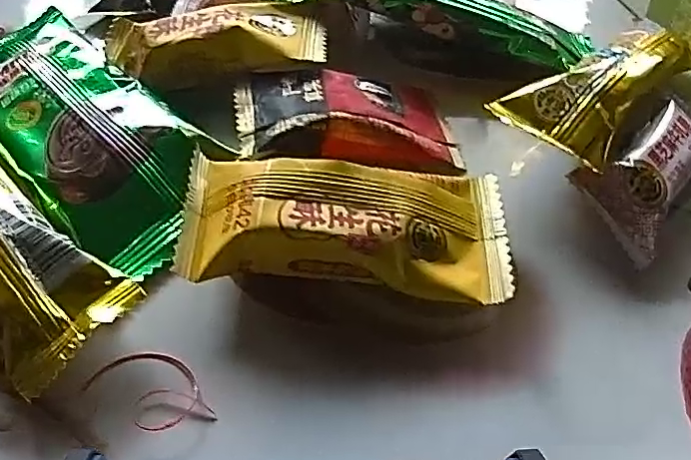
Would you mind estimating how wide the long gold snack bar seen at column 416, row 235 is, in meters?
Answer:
0.028 meters
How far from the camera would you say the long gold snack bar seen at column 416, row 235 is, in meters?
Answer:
0.141 meters
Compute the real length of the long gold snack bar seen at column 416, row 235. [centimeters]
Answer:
7.9 centimeters
